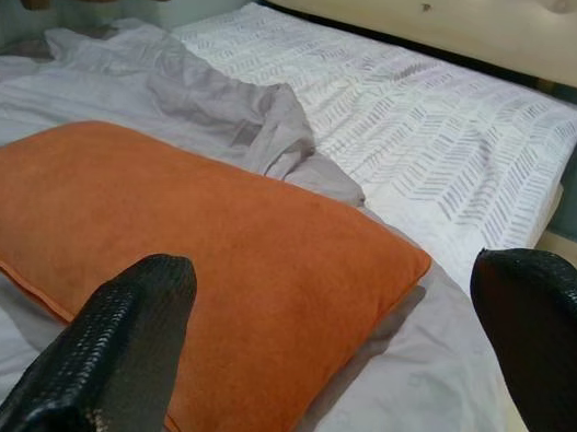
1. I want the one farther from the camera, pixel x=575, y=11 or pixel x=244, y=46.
Pixel x=244, y=46.
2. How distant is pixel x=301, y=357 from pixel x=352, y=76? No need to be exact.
0.82 meters.
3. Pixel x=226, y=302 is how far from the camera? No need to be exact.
0.29 meters.
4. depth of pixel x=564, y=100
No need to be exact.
1.03 meters.
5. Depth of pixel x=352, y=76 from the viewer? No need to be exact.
0.98 meters.
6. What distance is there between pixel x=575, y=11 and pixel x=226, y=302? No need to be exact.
0.98 meters.
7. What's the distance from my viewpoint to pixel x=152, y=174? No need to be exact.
0.41 meters.
